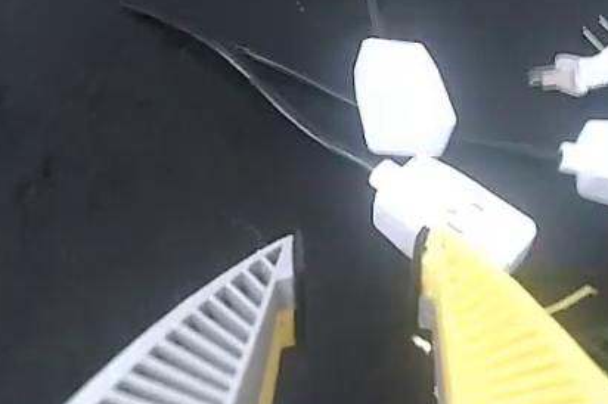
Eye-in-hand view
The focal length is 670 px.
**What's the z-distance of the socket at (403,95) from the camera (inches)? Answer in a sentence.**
The socket at (403,95) has a depth from the camera of 9.3 inches.

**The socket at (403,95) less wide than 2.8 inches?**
yes

